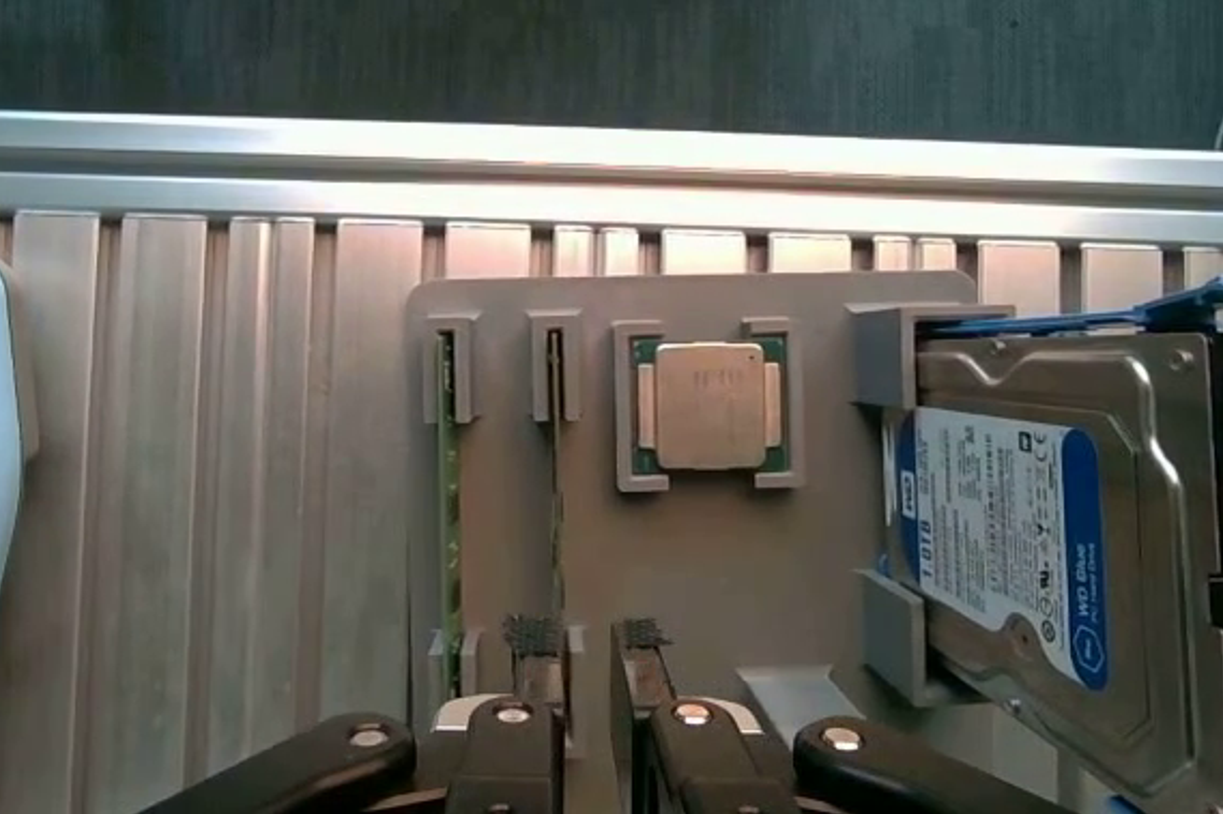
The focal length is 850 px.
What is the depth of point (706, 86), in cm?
118.2
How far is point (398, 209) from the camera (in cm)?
31.5
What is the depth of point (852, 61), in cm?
119.3
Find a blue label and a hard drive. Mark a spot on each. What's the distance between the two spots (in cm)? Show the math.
Blue label: pixel (1086, 544), depth: about 19.1 cm
Hard drive: pixel (1060, 473), depth: about 20.0 cm
Gap across the image: about 1.4 cm
Depth gap = 20.0 - 19.1 = 0.9 cm
Distance = sqrt(gap across the image^2 + depth gap^2) = sqrt(1.4^2 + 0.9^2) = 1.7 cm
